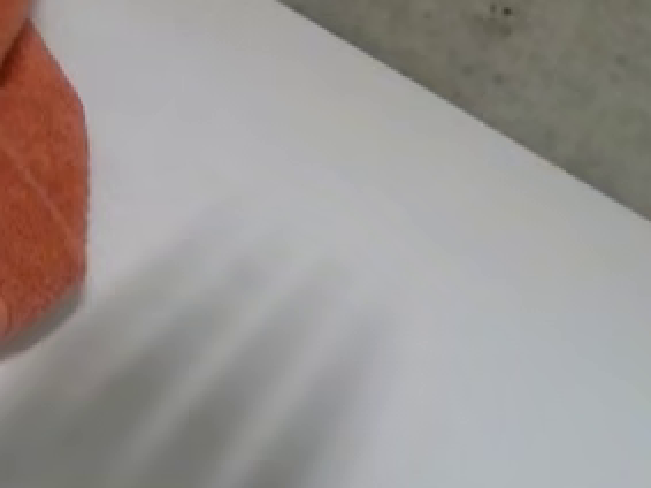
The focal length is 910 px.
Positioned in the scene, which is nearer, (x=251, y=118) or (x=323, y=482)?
(x=323, y=482)

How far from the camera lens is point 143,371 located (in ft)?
0.998

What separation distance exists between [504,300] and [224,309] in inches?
6.70

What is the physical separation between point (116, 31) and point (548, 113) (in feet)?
1.048

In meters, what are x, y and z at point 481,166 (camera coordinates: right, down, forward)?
(0.099, -0.051, 0.606)

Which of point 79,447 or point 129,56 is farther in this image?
point 129,56

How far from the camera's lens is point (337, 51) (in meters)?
0.656

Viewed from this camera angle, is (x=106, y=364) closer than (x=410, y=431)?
Yes

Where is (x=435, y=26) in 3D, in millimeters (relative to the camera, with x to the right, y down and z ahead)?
(80, -159, 666)

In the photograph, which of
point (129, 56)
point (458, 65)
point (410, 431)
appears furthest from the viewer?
point (458, 65)

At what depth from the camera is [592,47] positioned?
63.9 centimetres

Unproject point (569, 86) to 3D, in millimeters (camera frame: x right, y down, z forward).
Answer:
(168, -111, 654)

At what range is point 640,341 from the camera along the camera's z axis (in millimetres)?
503

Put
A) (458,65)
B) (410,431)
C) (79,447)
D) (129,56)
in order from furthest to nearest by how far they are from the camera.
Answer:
1. (458,65)
2. (129,56)
3. (410,431)
4. (79,447)

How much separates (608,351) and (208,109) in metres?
0.233

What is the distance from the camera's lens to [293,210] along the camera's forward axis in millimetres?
437

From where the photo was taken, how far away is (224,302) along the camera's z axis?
0.355m

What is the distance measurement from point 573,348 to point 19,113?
282mm

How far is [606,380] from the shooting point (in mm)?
450

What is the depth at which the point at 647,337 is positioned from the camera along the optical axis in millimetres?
513

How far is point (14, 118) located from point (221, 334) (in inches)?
4.41

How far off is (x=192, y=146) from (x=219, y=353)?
144mm

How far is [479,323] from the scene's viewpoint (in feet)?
1.432
